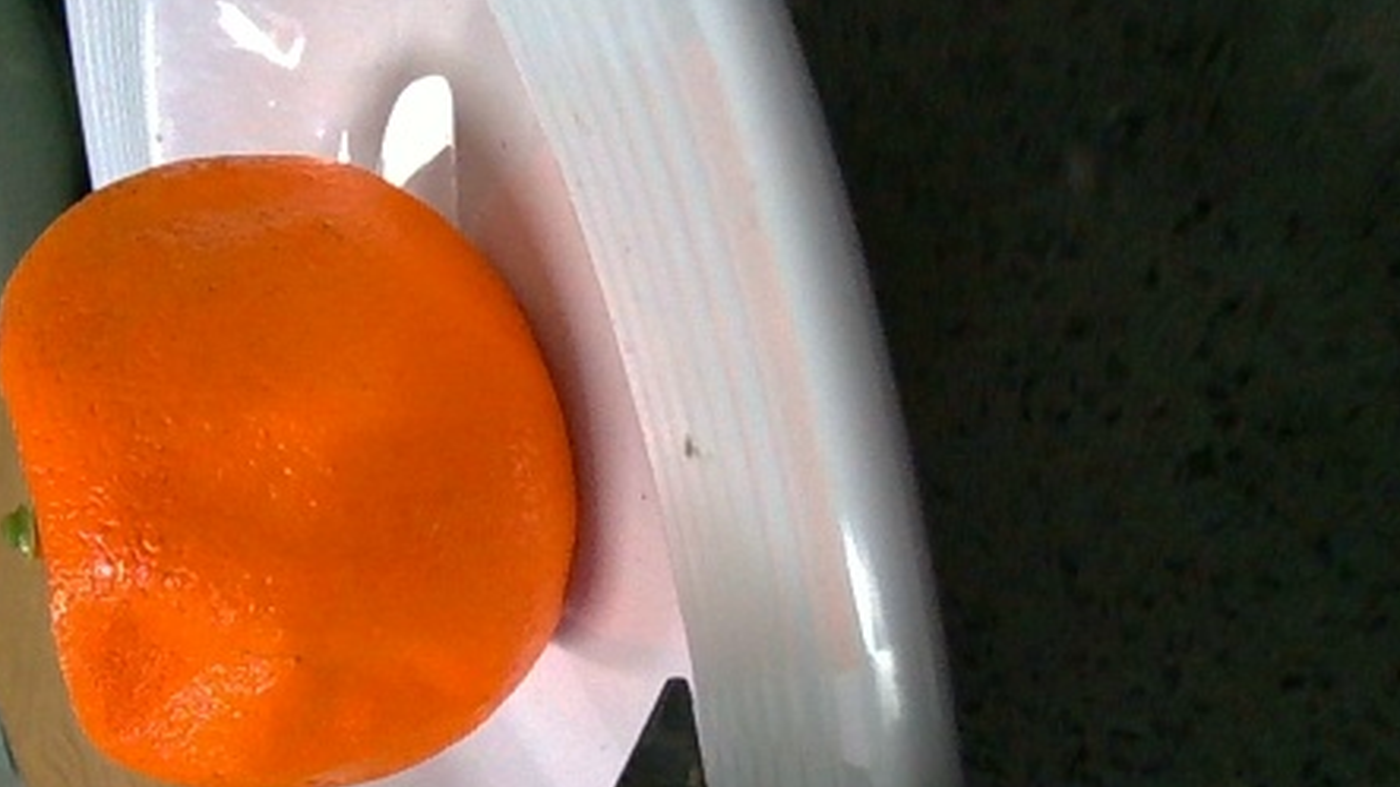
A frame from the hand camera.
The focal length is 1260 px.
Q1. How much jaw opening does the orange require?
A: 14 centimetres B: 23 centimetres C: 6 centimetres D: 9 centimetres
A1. C

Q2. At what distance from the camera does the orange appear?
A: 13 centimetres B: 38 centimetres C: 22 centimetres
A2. A

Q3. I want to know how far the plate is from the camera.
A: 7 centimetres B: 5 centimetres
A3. A

